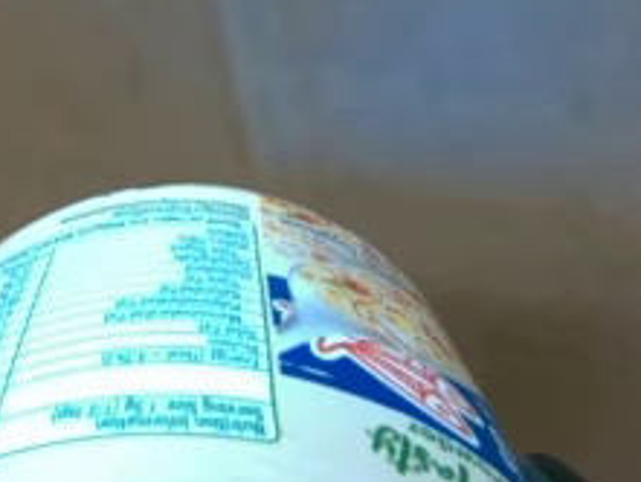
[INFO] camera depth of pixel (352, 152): 21.5cm
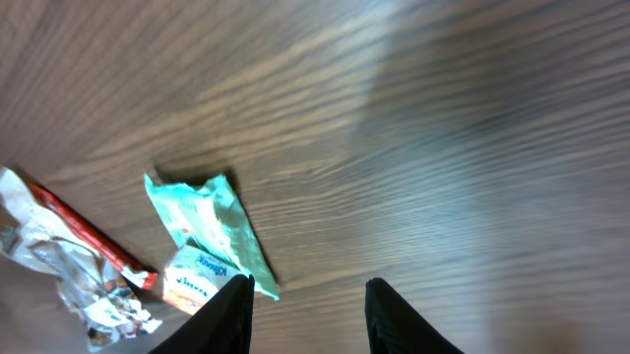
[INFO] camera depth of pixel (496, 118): 16.1cm
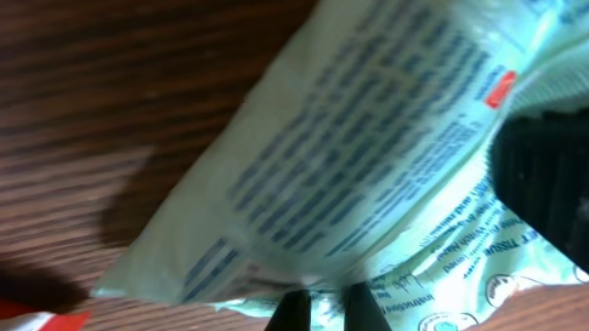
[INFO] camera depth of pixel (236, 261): 6.5cm
